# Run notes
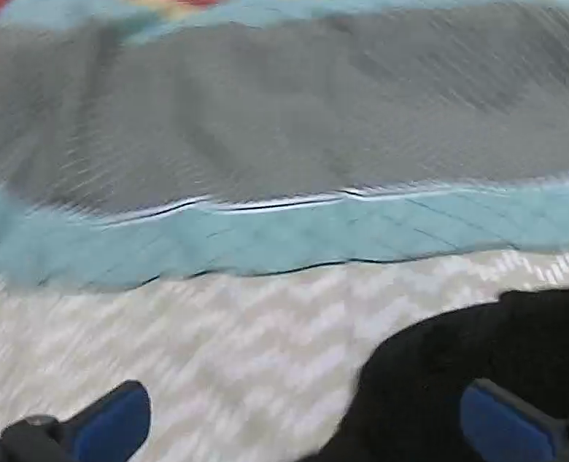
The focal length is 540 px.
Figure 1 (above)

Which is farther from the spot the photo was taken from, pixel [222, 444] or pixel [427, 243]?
pixel [427, 243]
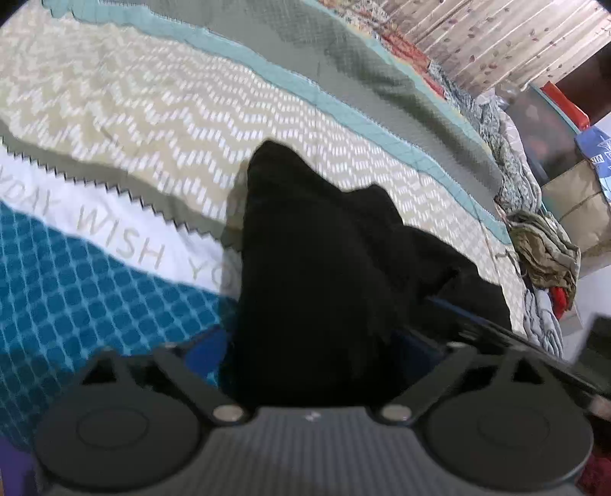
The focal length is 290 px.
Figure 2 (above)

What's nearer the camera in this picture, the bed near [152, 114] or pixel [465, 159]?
bed near [152, 114]
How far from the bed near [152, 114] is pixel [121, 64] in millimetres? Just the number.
111
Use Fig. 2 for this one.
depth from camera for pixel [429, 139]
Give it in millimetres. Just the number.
608
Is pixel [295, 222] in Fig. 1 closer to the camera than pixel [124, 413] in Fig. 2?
no
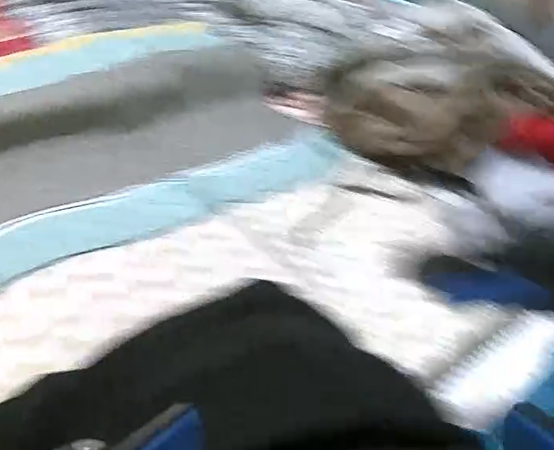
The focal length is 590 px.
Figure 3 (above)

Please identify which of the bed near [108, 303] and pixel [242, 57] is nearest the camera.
bed near [108, 303]
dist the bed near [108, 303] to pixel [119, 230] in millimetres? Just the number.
109
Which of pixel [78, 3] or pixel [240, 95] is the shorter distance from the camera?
pixel [240, 95]
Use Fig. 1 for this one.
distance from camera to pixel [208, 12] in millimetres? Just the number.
603
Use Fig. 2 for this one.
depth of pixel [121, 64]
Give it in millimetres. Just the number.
198
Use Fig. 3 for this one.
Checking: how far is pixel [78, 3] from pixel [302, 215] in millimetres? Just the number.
639
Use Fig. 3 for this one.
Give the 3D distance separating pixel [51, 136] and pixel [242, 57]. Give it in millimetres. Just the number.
299
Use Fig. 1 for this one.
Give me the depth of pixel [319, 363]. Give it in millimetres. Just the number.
303
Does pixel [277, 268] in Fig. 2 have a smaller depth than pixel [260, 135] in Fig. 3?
yes
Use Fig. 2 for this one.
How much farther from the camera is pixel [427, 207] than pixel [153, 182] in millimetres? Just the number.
252
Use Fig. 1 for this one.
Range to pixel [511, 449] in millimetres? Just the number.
104
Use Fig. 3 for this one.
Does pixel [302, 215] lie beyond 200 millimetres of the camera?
yes
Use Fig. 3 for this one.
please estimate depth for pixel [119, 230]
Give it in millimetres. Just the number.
535
